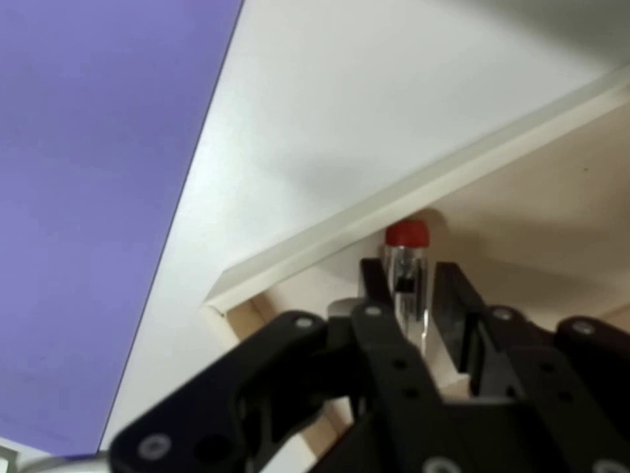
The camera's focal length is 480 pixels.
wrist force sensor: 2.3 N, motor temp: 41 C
is the camera less than 30 cm away from the point at (406, 234) yes
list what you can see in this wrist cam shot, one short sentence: A black gripper, a clear item with a red end, a pale wooden tray or drawer, a white surface and a purple panel.
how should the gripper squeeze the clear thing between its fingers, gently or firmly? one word Gently
does the surface at (61, 252) sit further than 30 cm away from the lens no
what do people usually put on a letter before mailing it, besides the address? A postage stamp
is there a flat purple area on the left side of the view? Yes, there is
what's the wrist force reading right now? The wrist force sensor reads 2.3 N.
